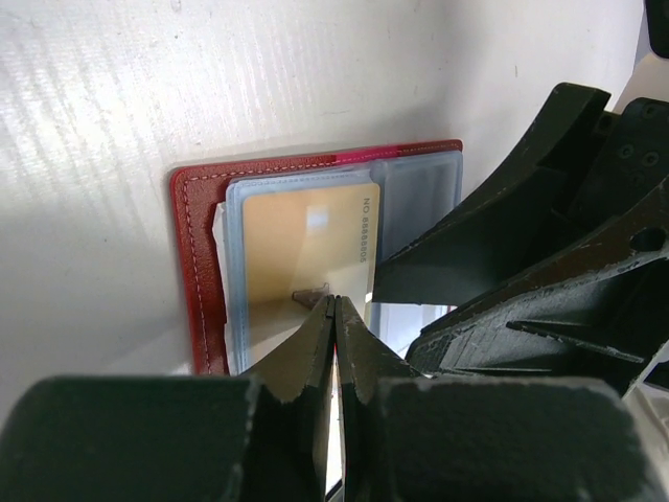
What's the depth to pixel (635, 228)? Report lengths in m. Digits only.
0.125

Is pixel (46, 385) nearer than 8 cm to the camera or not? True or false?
True.

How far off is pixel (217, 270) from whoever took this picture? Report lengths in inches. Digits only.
4.8

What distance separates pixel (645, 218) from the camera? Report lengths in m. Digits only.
0.124

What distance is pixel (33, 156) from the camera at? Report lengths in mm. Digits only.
87

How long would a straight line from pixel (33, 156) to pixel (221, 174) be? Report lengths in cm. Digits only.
4.4

